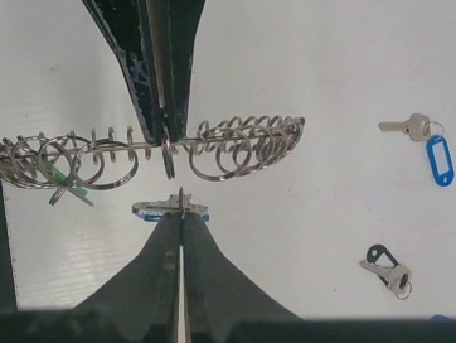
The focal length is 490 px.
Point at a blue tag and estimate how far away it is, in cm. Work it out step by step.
Pixel: (440, 158)
Edges: (434, 137), (446, 186)
Size in pixels = √((446 - 434)² + (186 - 137)²) = 50 px
Real size ≈ 4.7 cm
Distance from the camera = focal length · real size / size in pixels = 490 · 4.7 / 50 = 46.1 cm
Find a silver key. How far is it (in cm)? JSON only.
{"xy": [417, 126], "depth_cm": 44.3}
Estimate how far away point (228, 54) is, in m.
0.394
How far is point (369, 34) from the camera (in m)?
0.430
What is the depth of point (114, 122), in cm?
37.1
